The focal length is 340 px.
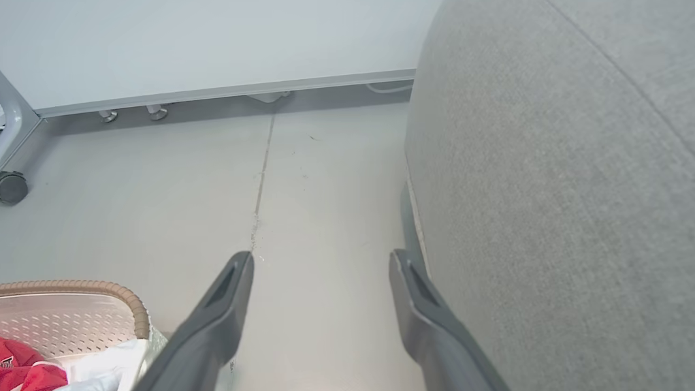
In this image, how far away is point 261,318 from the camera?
1.341 ft

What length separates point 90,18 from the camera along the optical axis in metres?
0.495

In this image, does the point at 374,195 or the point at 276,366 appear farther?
the point at 374,195

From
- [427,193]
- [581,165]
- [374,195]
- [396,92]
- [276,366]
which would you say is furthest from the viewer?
[396,92]

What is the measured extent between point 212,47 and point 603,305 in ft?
2.038

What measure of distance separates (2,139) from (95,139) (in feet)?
0.503

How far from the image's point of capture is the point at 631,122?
135 mm

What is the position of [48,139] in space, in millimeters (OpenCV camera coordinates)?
(-654, -124, 664)

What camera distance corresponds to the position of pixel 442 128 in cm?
27.3

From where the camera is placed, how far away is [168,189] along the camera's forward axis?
0.560 metres

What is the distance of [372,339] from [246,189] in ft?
1.026

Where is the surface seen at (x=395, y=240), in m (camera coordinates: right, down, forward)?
(0.064, 0.064, 0.483)

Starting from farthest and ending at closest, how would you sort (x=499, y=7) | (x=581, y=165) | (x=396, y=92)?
(x=396, y=92), (x=499, y=7), (x=581, y=165)

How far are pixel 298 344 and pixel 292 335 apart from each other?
13 millimetres

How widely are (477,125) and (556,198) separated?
0.079 meters

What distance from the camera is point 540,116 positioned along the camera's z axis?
17.0 cm

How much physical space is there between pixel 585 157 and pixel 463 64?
0.416 feet

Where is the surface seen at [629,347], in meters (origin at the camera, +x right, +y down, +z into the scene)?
(0.091, 0.049, 0.115)

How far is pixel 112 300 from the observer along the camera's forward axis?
29.1 cm

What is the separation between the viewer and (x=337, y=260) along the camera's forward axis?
0.462 m

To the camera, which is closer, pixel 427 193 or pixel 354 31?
pixel 427 193

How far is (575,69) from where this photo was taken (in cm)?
16.2

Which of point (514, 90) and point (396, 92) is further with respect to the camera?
point (396, 92)
